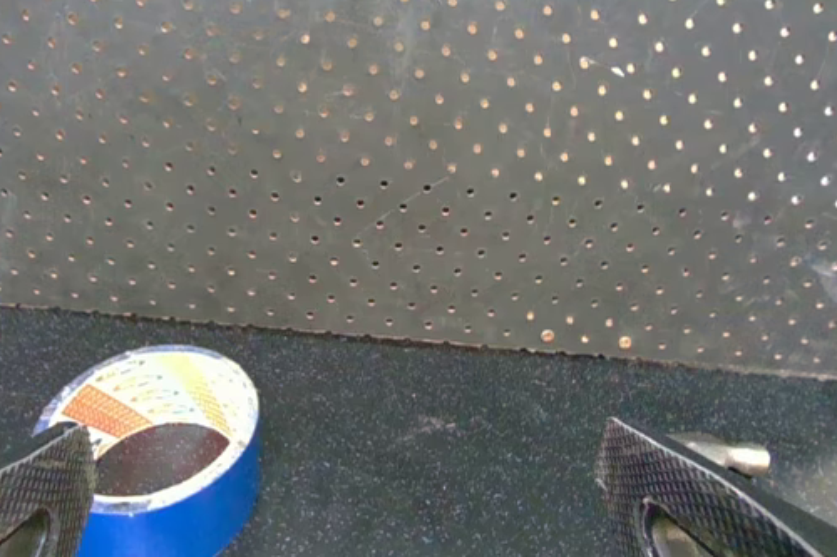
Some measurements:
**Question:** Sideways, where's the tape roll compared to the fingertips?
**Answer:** About 9.4 centimetres left.

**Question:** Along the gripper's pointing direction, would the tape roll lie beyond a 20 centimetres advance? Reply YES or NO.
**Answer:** NO

